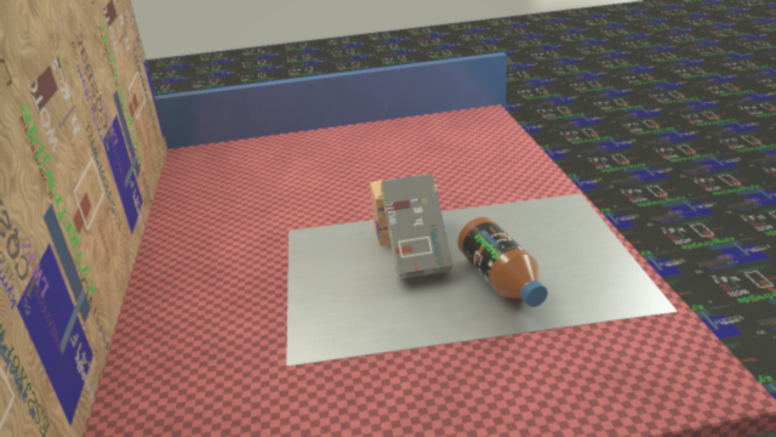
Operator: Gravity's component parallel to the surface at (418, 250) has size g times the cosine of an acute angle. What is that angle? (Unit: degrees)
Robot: 48
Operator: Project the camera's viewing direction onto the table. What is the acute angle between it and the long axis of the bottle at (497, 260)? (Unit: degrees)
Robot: 18
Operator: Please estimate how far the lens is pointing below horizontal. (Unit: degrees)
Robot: 30
